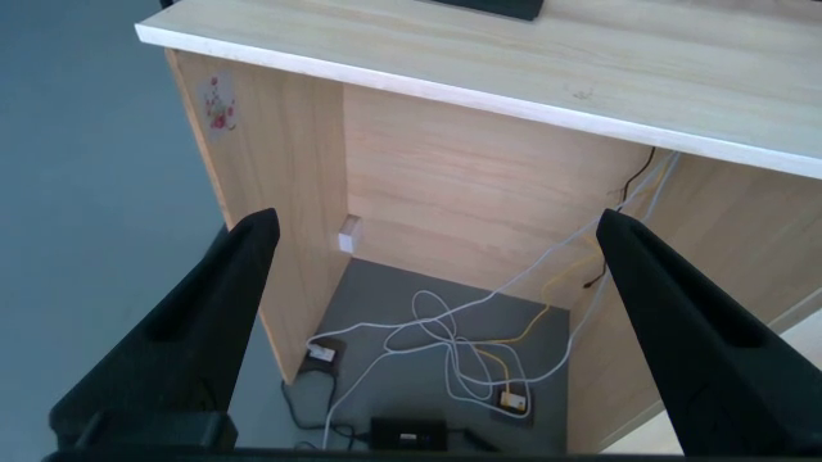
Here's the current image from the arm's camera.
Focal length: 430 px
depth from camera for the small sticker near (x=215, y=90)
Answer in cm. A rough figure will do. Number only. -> 54
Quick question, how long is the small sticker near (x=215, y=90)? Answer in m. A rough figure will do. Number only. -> 0.07
